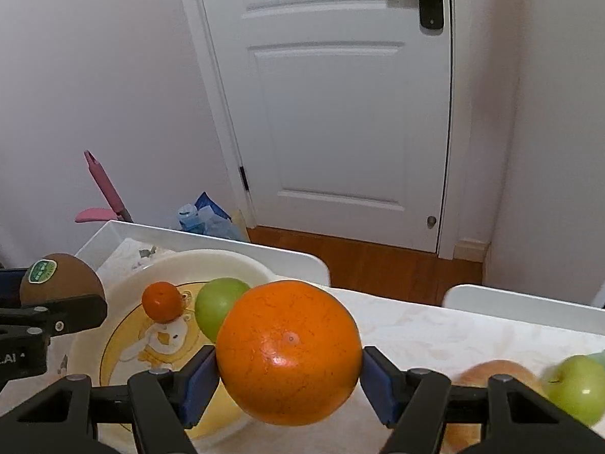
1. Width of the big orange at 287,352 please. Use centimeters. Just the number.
5.0
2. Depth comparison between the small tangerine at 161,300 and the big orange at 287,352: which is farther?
small tangerine
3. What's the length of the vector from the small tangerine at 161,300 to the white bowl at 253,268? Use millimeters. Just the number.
86
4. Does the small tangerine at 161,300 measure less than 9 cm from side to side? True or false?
true
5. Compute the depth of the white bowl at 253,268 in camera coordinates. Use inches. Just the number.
12.9
